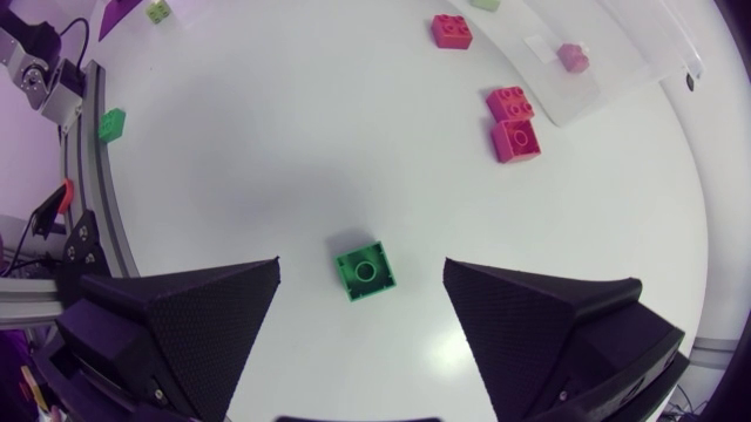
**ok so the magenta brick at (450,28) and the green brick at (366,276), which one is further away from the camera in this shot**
The magenta brick

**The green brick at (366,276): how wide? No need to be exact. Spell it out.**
Three centimetres

